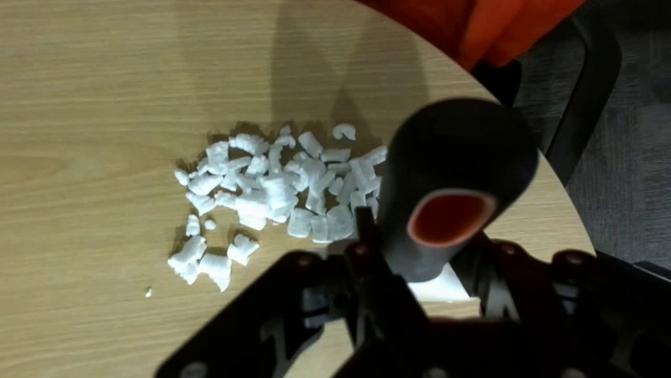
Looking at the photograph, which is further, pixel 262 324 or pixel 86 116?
pixel 86 116

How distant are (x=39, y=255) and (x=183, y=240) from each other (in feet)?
0.48

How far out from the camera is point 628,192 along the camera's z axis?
44.71 inches

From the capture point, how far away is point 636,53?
3.578 feet

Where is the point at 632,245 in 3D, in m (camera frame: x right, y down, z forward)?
(0.879, 0.164, 1.151)

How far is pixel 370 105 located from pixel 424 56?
67mm

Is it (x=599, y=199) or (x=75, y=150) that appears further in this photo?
(x=599, y=199)

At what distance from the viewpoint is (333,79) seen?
365 millimetres

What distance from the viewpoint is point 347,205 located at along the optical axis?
369mm

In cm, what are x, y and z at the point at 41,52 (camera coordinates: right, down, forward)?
(-28.2, -13.1, 36.7)

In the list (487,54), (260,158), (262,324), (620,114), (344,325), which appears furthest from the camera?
(620,114)

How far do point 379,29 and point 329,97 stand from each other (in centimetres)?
7.7

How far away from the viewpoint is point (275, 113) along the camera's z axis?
1.212 feet

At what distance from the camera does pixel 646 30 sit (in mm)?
1083

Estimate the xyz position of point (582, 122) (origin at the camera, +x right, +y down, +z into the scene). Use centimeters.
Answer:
(30.4, -8.4, 48.0)

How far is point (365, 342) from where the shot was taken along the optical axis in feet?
0.30

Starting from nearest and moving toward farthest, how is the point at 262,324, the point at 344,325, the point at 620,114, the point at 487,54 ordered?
the point at 262,324
the point at 344,325
the point at 487,54
the point at 620,114

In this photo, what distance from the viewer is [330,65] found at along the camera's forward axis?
364mm

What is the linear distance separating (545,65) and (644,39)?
0.984 ft

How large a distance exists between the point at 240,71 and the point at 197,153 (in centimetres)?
8.8

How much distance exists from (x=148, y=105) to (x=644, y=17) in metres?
1.32

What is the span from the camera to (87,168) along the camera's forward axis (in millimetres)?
377

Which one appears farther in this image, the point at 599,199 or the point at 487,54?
the point at 599,199
